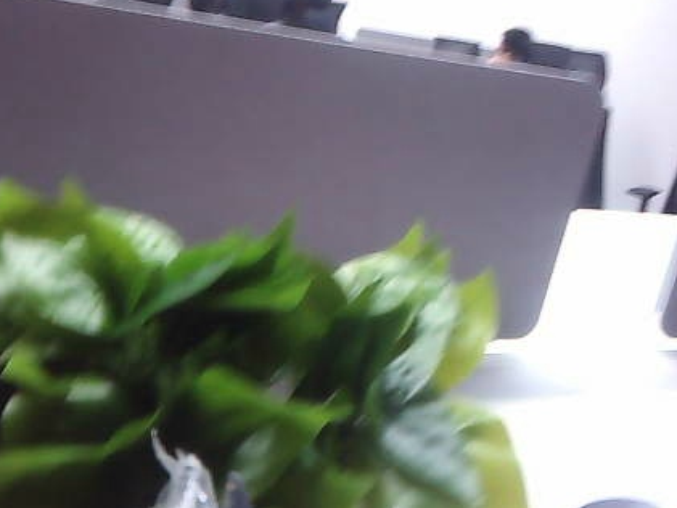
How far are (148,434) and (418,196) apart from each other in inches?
23.37

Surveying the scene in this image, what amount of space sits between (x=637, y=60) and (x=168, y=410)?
4694mm

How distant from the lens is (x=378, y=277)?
0.32 m

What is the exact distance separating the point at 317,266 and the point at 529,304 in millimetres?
656

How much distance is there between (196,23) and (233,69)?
54 millimetres

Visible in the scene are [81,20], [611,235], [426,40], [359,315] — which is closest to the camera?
[359,315]

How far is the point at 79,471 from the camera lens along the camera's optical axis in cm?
22.2

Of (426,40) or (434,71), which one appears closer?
(434,71)

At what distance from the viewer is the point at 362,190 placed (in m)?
0.76

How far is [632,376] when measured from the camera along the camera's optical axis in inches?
37.34

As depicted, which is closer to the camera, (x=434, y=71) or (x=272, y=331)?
(x=272, y=331)

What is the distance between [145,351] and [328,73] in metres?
0.48

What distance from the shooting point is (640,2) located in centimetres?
429.7

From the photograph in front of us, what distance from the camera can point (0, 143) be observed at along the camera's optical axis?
0.60m

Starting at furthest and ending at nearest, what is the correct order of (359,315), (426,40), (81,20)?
(426,40)
(81,20)
(359,315)

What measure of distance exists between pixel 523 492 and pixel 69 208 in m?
0.20

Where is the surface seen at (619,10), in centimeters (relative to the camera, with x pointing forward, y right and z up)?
(433.4, 163.5, 142.4)

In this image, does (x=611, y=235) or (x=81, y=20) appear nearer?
(x=81, y=20)

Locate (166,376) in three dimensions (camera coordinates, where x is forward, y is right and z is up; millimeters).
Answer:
(263, -62, -45)

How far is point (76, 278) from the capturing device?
0.27m

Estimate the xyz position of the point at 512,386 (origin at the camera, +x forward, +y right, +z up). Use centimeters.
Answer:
(85.7, 19.5, -14.9)

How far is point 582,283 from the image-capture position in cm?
128.7

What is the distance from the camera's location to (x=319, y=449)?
0.24 m
